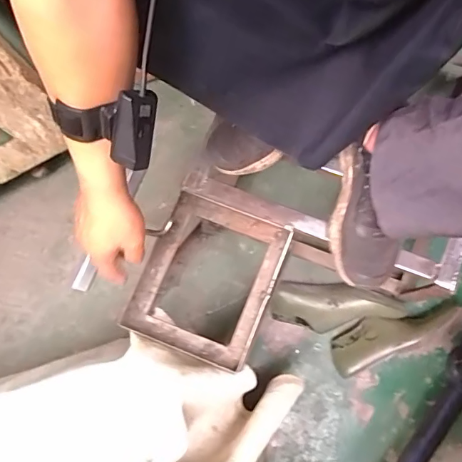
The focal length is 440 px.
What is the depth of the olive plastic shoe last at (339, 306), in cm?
87.4
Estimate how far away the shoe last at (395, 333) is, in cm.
86.8
